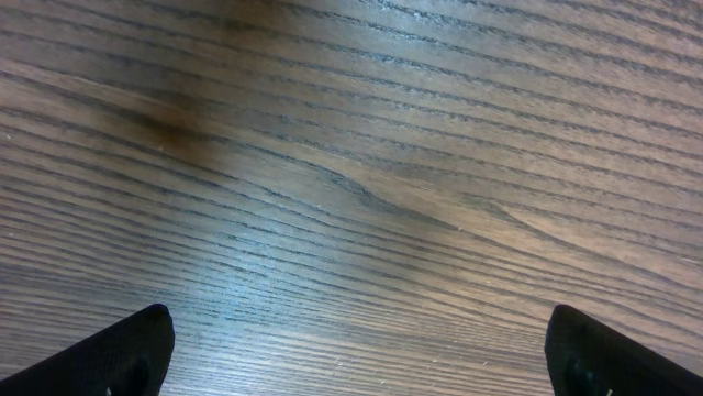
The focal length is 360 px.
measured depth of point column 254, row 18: 10.5 cm
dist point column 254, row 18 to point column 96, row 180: 7.6 cm
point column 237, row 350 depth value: 15.8 cm
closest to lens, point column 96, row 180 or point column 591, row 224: point column 96, row 180
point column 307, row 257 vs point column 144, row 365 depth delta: 6.3 cm
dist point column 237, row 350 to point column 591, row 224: 16.5 cm
